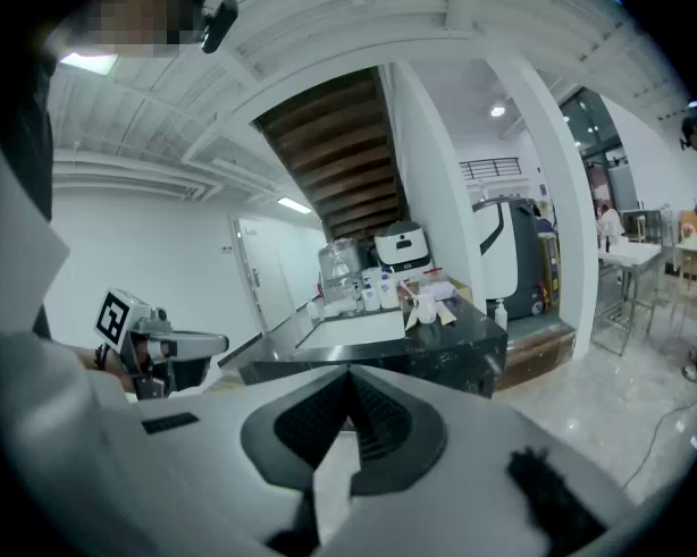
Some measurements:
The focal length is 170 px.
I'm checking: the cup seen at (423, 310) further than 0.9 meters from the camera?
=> No
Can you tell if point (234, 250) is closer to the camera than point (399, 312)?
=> No
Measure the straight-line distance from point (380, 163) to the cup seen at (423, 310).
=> 2.1 meters
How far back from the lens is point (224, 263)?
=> 2.2 meters
